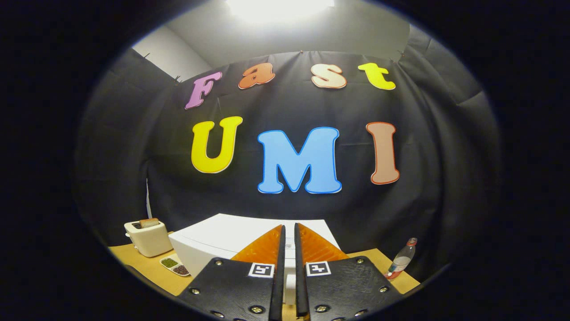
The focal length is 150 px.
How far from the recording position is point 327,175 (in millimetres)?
531

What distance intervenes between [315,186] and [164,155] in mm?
870

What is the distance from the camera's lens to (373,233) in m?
0.491

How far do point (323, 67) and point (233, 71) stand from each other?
55.8 cm

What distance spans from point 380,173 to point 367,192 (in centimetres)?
10.4

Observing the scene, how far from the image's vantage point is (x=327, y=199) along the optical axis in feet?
1.727

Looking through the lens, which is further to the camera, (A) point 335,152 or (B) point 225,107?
(B) point 225,107

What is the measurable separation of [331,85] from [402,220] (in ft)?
2.600

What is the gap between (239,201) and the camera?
580mm

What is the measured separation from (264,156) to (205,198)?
14.70 inches

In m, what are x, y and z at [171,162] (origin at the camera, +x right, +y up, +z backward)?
(-0.674, 0.028, -0.631)

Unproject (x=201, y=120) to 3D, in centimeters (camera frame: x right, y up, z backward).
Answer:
(-47.7, 28.6, -65.7)

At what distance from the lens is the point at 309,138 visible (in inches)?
21.96

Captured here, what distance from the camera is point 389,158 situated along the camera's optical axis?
496 mm

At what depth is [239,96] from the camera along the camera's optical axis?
64.6 cm

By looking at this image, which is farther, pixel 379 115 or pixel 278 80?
pixel 278 80

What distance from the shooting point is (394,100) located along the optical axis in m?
0.511

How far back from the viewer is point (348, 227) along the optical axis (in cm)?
51.1

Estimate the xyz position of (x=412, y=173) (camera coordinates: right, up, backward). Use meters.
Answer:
(0.538, -0.034, -0.466)

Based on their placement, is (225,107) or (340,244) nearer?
(340,244)

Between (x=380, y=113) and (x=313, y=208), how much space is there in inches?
21.77
